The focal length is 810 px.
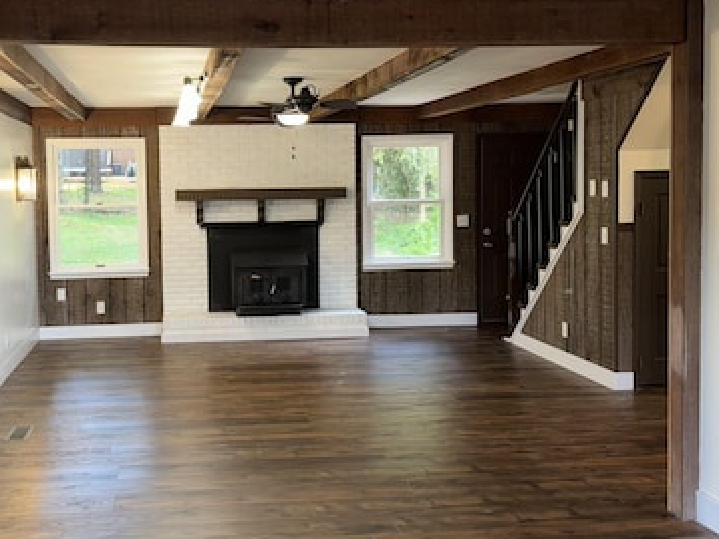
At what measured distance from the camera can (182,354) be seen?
7325 mm

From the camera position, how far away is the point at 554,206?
732 cm

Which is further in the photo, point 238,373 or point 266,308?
point 266,308

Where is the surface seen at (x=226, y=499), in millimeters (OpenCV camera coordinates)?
(-652, 1120, 3931)

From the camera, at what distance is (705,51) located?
144 inches

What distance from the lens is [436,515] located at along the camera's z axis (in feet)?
12.6

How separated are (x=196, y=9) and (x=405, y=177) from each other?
5779 millimetres

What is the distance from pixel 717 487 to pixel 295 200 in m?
5.42

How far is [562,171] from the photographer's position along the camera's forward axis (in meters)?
7.09

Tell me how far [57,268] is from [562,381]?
503 cm

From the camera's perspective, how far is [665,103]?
227 inches

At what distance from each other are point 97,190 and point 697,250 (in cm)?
617

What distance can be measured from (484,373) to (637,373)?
3.75 feet

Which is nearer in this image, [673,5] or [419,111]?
[673,5]

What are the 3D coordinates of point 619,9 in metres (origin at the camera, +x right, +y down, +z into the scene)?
(1.11, -1.13, 3.61)

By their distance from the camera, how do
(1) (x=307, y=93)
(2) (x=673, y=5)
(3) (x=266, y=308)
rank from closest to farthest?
(2) (x=673, y=5) → (1) (x=307, y=93) → (3) (x=266, y=308)

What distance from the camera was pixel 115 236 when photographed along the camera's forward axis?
8.26 metres

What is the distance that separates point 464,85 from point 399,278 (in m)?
2.65

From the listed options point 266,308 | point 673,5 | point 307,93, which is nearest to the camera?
point 673,5

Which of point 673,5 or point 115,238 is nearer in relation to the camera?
point 673,5

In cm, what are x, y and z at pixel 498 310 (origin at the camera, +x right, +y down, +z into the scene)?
(148, 44, 904)

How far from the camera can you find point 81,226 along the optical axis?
322 inches

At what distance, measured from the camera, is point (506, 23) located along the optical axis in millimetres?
3536
